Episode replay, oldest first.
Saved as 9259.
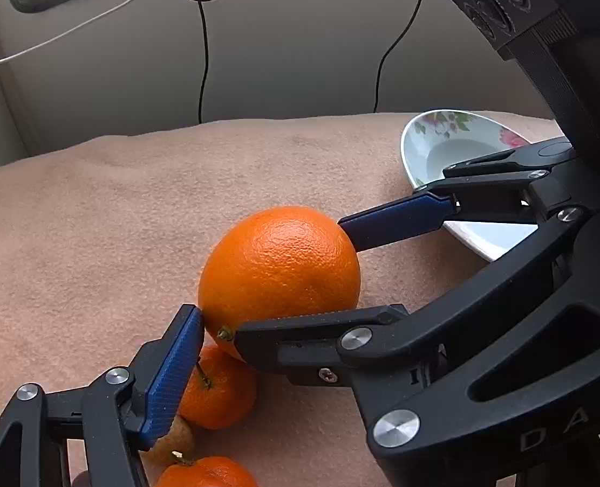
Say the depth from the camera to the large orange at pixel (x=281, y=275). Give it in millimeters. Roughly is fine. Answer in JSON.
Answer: {"value_mm": 111}
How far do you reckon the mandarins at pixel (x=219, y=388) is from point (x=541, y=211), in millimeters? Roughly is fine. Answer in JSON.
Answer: {"value_mm": 130}
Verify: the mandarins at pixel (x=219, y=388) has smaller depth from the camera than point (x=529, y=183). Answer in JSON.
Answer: {"value": false}
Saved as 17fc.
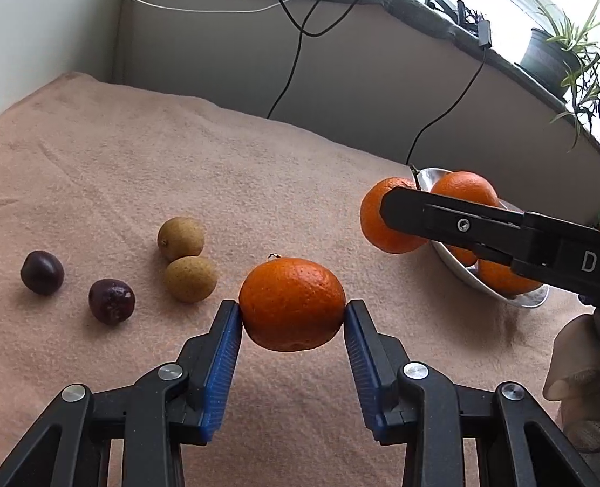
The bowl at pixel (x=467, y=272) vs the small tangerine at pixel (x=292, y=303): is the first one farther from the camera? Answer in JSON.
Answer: {"value": true}
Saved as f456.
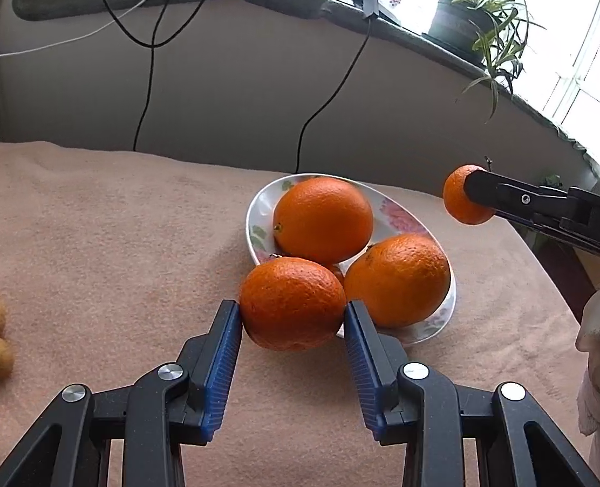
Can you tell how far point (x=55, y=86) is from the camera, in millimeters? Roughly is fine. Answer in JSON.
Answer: {"value_mm": 319}
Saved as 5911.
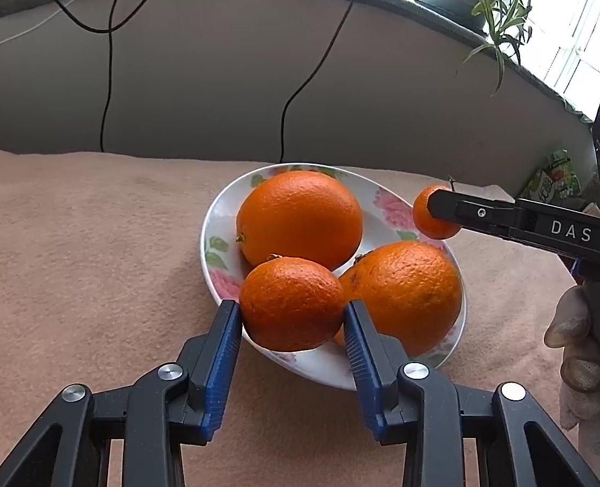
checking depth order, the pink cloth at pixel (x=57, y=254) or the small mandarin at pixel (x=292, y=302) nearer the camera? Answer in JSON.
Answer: {"value": "small mandarin"}
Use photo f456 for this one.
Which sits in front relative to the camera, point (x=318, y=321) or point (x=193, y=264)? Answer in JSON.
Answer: {"value": "point (x=318, y=321)"}
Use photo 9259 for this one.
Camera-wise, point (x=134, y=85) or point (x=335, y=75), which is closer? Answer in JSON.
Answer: {"value": "point (x=134, y=85)"}
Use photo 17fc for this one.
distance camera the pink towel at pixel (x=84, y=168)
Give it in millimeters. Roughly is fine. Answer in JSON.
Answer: {"value_mm": 204}
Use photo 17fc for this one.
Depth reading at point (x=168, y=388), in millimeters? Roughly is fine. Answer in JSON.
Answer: {"value_mm": 72}
